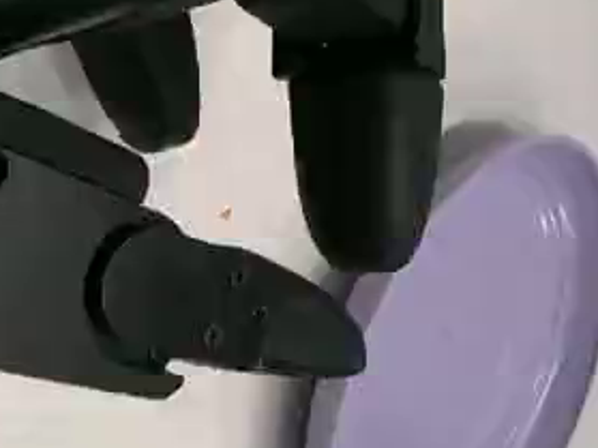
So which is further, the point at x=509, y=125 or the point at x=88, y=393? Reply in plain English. The point at x=509, y=125 is deeper.
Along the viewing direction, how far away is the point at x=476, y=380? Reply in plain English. Estimated at 36.3 centimetres.
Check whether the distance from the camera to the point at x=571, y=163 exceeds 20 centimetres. Yes.
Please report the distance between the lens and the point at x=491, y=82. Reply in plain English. Estimated at 31.7 centimetres.
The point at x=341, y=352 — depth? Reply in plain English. Its depth is about 14.5 centimetres.
